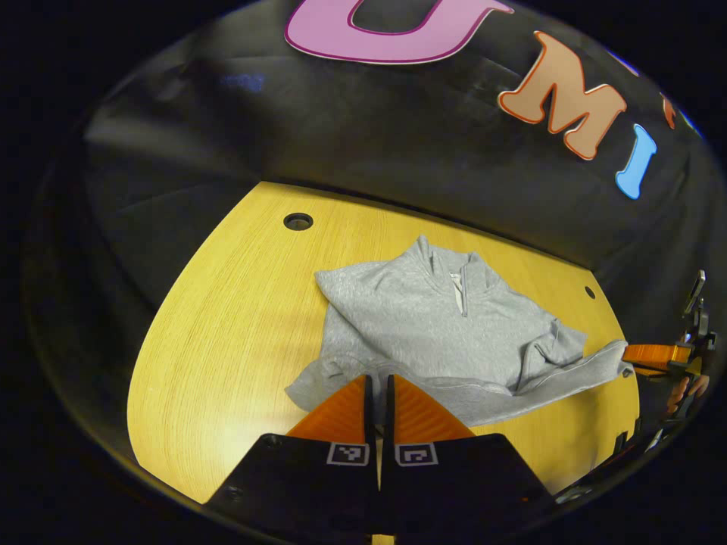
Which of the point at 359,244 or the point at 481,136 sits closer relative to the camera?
the point at 481,136

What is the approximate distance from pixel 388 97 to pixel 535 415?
1.865ft

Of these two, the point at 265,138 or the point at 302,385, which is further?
the point at 265,138

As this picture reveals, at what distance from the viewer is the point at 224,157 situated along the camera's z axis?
34.2 cm

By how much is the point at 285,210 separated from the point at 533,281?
56.8 cm

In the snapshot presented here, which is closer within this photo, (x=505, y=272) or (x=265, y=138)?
(x=265, y=138)

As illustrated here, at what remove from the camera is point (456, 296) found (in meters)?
0.354

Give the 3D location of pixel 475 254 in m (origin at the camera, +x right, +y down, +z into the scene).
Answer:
(0.213, -0.039, 0.427)

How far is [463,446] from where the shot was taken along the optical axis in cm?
5.9

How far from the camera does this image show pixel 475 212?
439 mm

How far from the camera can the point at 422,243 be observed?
0.409 m

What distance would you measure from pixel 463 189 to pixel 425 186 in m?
0.073

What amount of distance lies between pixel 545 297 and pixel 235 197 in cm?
72.6

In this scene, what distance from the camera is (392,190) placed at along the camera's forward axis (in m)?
0.416

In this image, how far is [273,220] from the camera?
423mm

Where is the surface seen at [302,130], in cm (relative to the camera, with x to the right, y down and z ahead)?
(-10.0, -25.1, 31.0)

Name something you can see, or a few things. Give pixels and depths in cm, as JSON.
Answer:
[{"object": "grey sweatshirt", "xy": [428, 318], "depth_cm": 31.3}, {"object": "yellow wooden table", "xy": [231, 341], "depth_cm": 25.3}]

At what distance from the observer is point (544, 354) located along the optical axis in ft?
0.880
